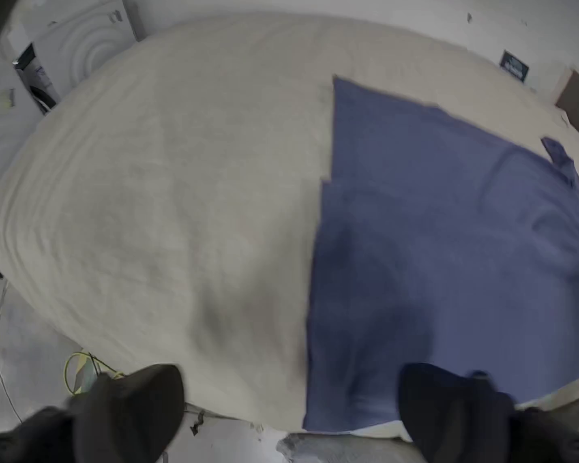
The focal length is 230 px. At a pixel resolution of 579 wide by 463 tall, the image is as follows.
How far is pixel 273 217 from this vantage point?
166 millimetres

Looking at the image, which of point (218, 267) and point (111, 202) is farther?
point (111, 202)

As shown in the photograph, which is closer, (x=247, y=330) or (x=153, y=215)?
(x=247, y=330)

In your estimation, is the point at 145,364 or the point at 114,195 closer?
the point at 145,364

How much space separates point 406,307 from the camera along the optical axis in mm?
138

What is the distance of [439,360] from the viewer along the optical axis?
121 mm

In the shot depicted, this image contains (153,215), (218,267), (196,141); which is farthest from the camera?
(196,141)

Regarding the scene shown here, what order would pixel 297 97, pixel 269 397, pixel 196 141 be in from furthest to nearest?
1. pixel 297 97
2. pixel 196 141
3. pixel 269 397

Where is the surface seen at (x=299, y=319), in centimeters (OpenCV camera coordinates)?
(0.6, 5.4, 13.4)

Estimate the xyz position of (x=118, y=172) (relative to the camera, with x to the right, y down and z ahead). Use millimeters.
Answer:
(-185, -70, 202)

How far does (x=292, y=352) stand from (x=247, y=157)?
160 mm

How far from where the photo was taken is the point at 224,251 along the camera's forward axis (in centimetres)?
15.5

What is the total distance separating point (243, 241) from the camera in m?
0.158

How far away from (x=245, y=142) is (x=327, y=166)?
80 millimetres

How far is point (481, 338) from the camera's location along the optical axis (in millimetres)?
123

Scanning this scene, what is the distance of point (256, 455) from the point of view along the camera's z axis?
0.385 meters

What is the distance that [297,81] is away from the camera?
0.263 meters

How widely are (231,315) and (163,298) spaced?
0.054 meters

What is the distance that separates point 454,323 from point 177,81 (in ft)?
1.519

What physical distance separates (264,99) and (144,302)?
0.240m

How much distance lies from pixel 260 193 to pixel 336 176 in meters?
0.063

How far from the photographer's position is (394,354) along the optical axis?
0.126m

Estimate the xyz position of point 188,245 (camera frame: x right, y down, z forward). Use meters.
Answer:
(-0.074, 0.009, 0.158)
